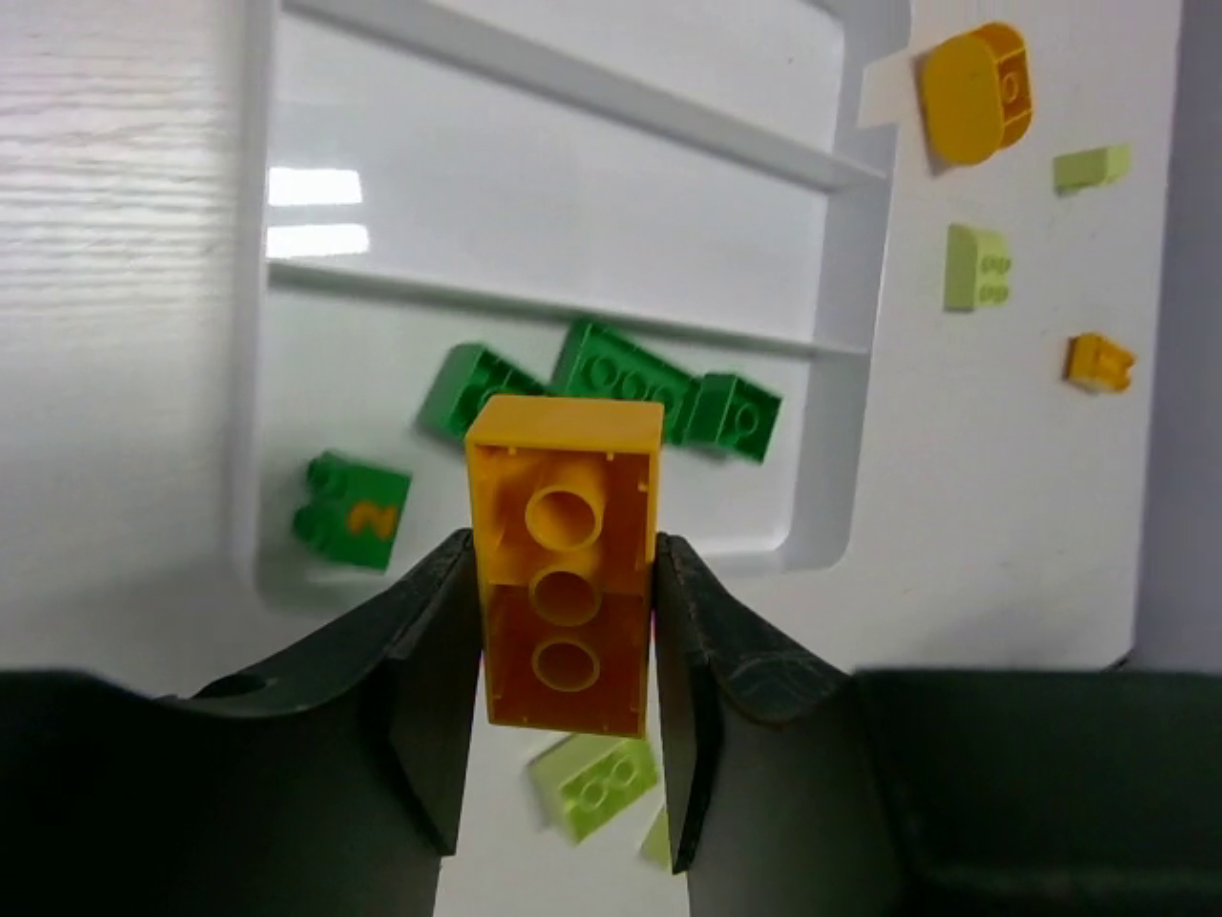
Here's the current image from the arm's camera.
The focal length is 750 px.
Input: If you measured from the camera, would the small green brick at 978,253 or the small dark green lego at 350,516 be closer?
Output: I'd say the small dark green lego.
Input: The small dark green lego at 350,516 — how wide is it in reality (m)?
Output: It's about 0.028 m across.
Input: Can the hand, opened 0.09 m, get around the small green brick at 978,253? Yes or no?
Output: yes
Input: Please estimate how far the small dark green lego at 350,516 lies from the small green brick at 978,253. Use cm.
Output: Somewhere around 37.3 cm.
